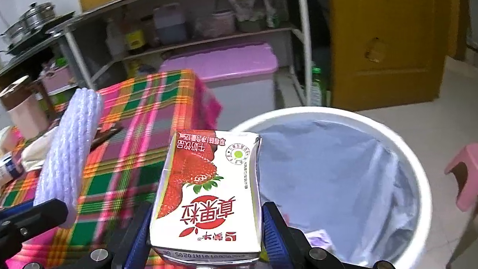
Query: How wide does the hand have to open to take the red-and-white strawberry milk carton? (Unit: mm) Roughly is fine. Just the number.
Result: 50
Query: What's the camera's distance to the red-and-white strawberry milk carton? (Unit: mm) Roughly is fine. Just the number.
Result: 106
